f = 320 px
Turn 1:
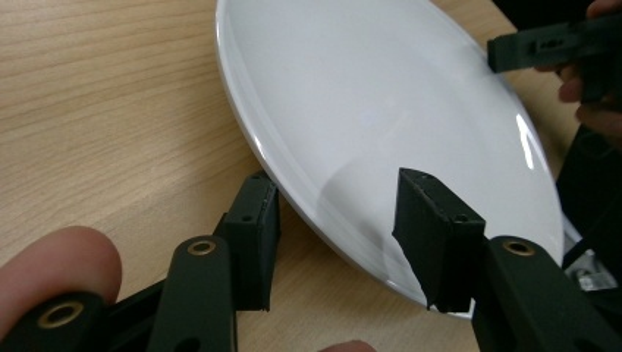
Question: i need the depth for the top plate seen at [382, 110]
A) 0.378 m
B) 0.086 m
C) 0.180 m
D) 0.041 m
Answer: C) 0.180 m

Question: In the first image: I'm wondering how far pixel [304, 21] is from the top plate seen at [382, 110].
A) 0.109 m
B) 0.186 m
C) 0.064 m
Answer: C) 0.064 m

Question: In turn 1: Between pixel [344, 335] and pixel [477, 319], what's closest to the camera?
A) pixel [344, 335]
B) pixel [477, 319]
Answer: B) pixel [477, 319]

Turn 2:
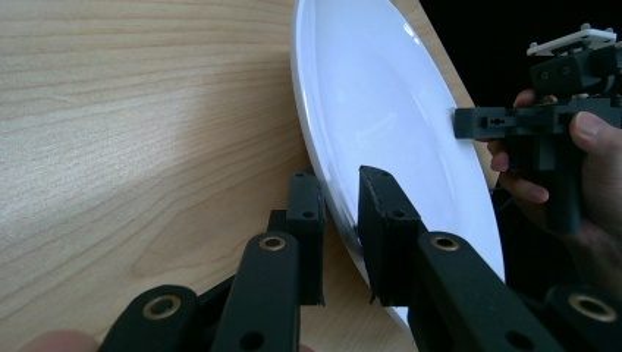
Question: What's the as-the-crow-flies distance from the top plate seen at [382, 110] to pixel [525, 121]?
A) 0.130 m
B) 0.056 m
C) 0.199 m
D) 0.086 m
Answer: A) 0.130 m

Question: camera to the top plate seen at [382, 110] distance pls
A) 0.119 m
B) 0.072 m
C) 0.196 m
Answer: C) 0.196 m

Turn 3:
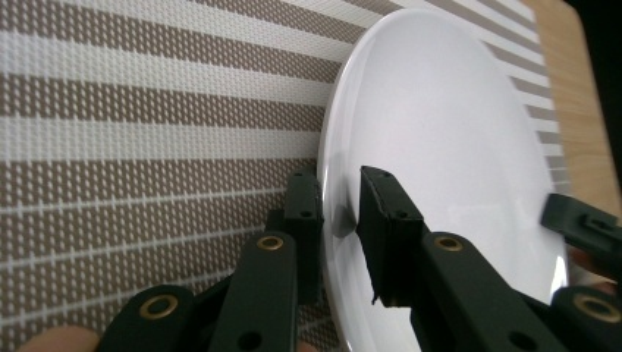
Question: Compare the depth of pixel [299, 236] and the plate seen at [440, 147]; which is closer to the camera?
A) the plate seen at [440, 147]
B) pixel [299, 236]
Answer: B) pixel [299, 236]

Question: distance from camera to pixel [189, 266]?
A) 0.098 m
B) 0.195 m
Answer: A) 0.098 m

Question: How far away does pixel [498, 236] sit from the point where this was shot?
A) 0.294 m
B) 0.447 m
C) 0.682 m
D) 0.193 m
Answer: D) 0.193 m

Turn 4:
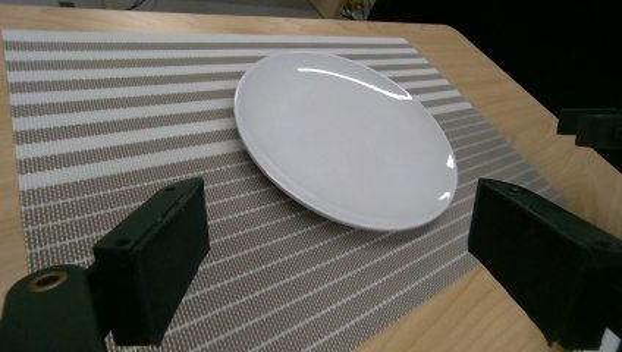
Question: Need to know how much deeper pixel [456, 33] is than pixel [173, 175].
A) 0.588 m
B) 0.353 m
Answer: B) 0.353 m

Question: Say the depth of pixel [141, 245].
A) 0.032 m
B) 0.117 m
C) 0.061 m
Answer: C) 0.061 m

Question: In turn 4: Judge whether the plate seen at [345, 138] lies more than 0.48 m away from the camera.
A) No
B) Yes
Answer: A) No

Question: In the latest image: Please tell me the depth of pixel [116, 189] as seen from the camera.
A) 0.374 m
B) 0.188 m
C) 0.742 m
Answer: B) 0.188 m

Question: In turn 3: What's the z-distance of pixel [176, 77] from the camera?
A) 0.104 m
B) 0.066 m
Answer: A) 0.104 m

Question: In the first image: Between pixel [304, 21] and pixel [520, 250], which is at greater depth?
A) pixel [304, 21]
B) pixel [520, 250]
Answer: A) pixel [304, 21]

